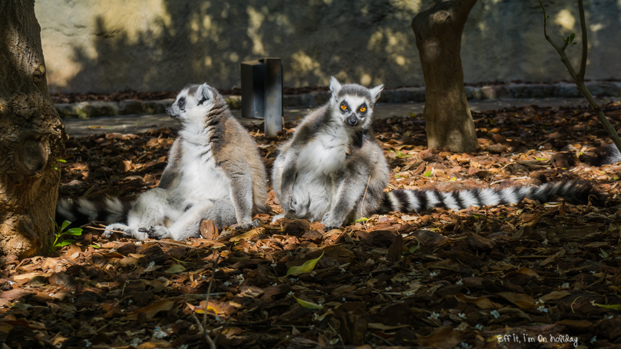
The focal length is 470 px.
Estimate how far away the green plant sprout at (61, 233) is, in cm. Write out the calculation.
Edge pixels: (49, 216), (49, 254)
Actual span ~ 24.9 cm
Apparent span = 254 - 216 = 38 px
Distance from the camera = focal length * actual span / apparent span = 470 * 24.9 / 38 = 308.0 cm
